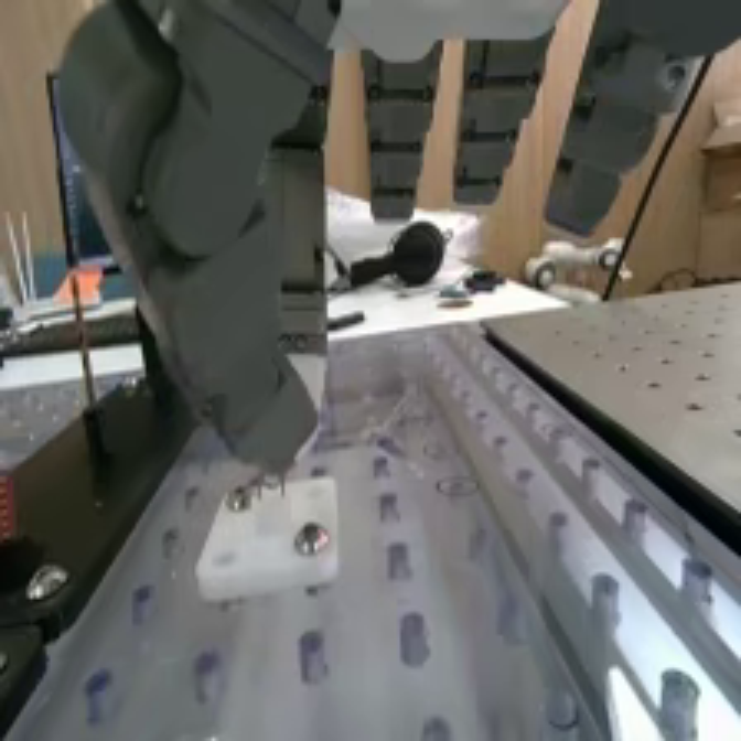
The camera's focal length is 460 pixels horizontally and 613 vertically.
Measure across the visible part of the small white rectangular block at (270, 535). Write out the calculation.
Actual size ≈ 4.0 cm
Opposite edges: (207, 540), (336, 531)
Size in pixels = sqrt((336 - 207)^2 + (540 - 531)^2) = 129 px
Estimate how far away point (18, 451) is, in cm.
24.0
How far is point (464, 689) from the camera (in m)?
0.097
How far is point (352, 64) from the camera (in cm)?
257.0
